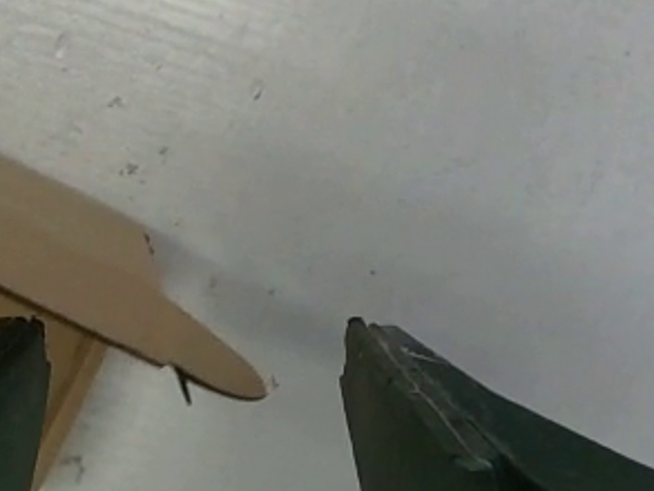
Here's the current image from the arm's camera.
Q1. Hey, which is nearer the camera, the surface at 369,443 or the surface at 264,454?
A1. the surface at 369,443

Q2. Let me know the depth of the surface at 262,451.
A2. roughly 10.0in

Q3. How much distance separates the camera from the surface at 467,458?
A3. roughly 3.4in

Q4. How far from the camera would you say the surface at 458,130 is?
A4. roughly 9.6in

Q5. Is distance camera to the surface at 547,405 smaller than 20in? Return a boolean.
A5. true

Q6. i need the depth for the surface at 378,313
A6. roughly 9.9in

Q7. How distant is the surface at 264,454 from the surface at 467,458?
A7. roughly 6.9in

